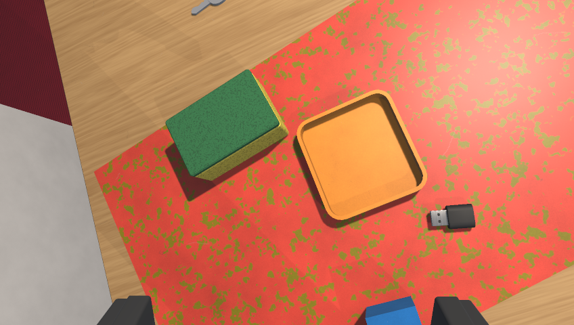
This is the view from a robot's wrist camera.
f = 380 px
| the tray at x=361, y=155 horizontal side vs hand | right |
| shift to point the gripper at the key at x=206, y=5 (metres; use signs: + is left and down) | (+0.086, -0.096) |
| the sponge at x=226, y=127 left or right of hand | left |
| gripper advance to level with the sponge at x=226, y=127 (metres) | 0.216 |
| the USB stick at x=454, y=217 offset from gripper (L/R) (metres; use signs: + is left) | -0.126 |
| point x=115, y=2 distance from fingertips (metres) | 0.415 |
| measured fingertip distance to point x=445, y=183 (metres) | 0.236 |
